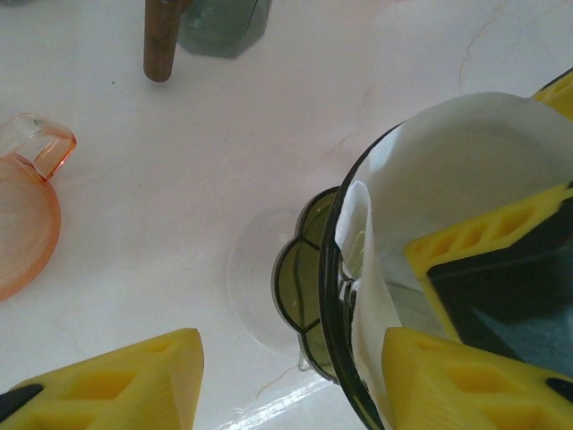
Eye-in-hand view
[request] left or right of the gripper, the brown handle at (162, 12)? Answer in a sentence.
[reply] Compared with the jaws, the brown handle at (162, 12) is off to the left.
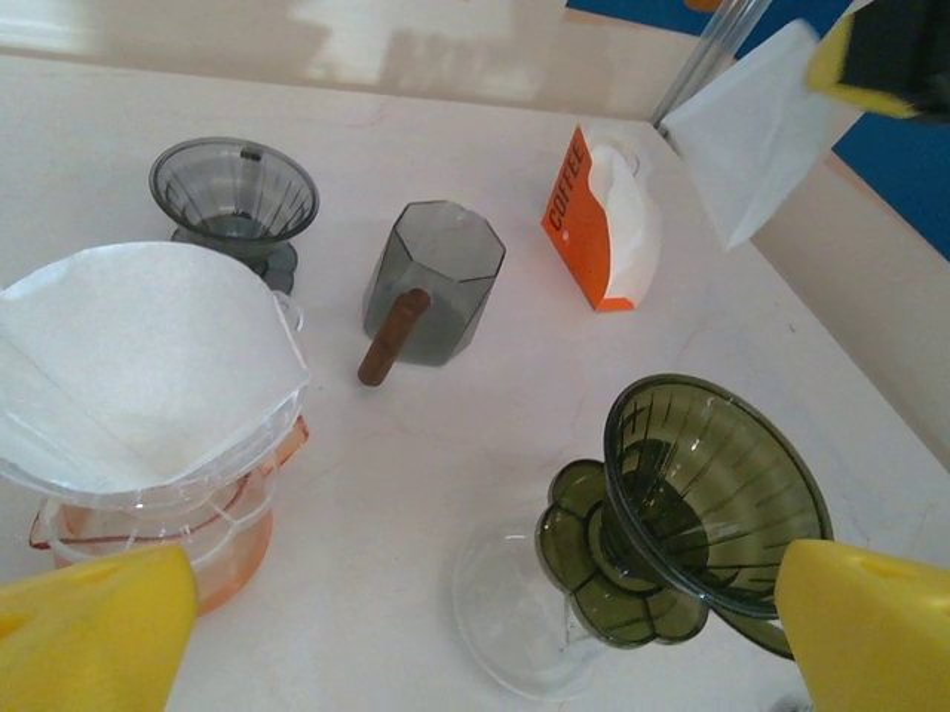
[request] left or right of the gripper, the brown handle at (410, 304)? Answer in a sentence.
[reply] Compared with the jaws, the brown handle at (410, 304) is off to the left.
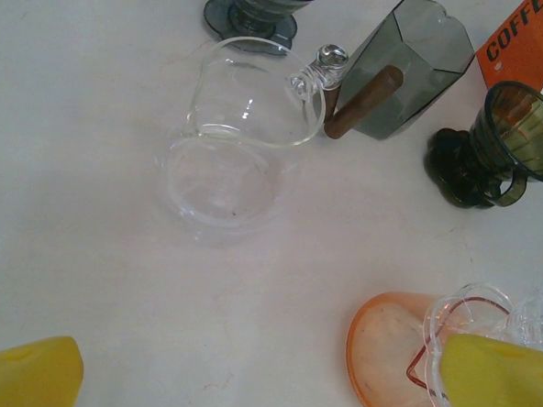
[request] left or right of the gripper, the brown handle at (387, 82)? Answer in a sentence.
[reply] Compared with the jaws, the brown handle at (387, 82) is off to the right.
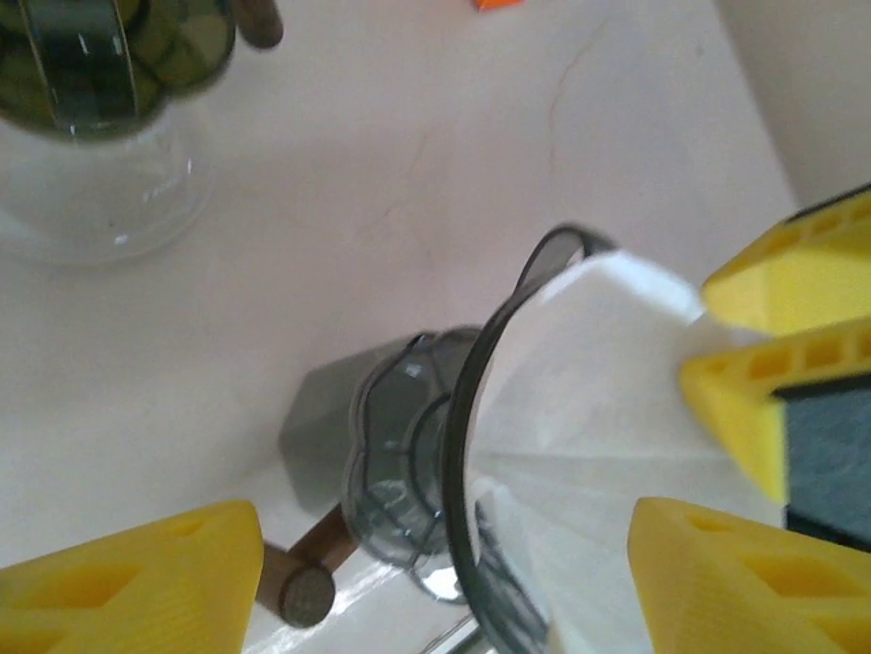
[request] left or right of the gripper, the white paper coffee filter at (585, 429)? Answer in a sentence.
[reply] Compared with the jaws, the white paper coffee filter at (585, 429) is off to the right.
